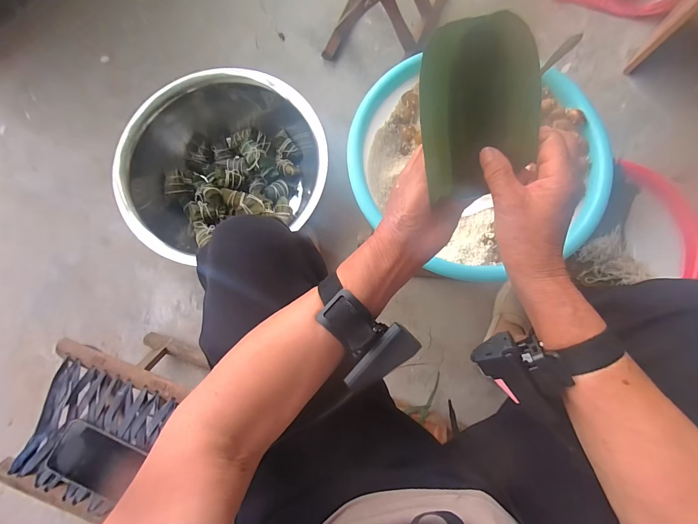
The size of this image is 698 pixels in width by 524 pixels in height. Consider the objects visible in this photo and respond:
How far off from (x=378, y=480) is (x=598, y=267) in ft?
2.392

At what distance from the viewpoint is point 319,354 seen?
267 millimetres

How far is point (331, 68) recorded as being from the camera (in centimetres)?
92.3

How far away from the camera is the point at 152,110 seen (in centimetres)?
73.1

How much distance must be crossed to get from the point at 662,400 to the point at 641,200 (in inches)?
28.59

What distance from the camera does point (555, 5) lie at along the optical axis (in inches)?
36.08

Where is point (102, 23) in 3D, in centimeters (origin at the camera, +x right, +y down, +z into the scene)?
(-74.5, -71.9, 98.4)

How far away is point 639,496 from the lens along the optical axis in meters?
0.226

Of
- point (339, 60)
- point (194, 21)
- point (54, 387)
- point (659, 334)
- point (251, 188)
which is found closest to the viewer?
point (659, 334)

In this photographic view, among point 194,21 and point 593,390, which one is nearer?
point 593,390

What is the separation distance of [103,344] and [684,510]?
3.179ft

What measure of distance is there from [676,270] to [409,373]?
623mm

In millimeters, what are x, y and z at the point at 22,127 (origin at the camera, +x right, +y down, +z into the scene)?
(-910, -373, 908)

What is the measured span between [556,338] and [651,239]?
2.379ft

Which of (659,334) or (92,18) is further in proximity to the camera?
(92,18)

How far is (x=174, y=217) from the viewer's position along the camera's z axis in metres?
0.816

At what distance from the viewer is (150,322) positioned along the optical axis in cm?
79.0

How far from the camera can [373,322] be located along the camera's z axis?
11.25 inches

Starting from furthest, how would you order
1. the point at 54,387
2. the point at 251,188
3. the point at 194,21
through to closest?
the point at 194,21 > the point at 251,188 > the point at 54,387

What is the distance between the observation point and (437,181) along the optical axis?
0.923ft

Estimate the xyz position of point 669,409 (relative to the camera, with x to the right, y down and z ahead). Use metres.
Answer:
(0.224, 0.103, 0.228)

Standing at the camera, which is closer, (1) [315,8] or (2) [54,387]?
(2) [54,387]

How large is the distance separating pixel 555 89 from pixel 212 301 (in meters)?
0.558
